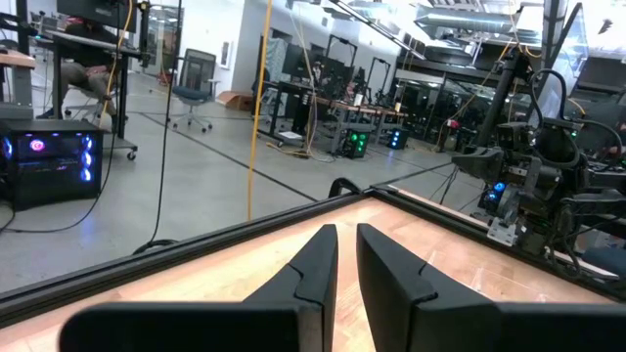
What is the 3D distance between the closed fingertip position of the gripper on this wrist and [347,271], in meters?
0.375

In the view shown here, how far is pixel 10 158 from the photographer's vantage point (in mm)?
1753

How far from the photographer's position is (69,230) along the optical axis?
1.725m

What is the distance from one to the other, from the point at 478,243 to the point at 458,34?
200.48 inches

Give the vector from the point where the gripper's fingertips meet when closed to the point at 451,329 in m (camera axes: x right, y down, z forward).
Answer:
(0.009, 0.003, -0.064)

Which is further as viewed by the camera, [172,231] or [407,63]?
[407,63]

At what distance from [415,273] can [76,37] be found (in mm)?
3034

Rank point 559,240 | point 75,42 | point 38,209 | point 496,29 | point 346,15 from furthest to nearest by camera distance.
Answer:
point 346,15 > point 496,29 > point 75,42 > point 38,209 > point 559,240

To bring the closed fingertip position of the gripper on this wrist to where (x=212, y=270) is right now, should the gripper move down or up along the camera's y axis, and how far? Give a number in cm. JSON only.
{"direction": "down", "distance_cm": 9.5}

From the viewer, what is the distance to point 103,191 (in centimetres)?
222.0

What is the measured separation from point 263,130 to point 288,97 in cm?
66.2

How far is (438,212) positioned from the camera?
0.770 metres

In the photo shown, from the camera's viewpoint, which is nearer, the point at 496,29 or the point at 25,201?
the point at 25,201

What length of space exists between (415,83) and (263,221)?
516.0 cm

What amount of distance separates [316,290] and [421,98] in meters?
5.499

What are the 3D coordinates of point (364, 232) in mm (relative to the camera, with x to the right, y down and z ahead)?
(15, 16, 98)

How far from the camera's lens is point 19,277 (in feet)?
4.419

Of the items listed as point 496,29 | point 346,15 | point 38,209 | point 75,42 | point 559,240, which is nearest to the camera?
point 559,240

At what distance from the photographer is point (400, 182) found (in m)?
4.032

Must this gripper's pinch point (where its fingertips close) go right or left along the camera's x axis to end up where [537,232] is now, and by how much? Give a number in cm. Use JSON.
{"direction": "right", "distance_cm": 42.8}

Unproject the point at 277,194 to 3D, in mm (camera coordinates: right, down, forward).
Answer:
(-352, 138, 2916)

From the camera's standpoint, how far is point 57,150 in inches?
75.03

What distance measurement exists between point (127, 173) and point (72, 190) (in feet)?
1.853

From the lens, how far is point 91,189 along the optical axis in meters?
2.111

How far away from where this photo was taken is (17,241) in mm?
1552

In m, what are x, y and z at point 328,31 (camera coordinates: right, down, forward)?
(0.204, -2.413, 5.171)

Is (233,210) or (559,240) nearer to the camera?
(559,240)
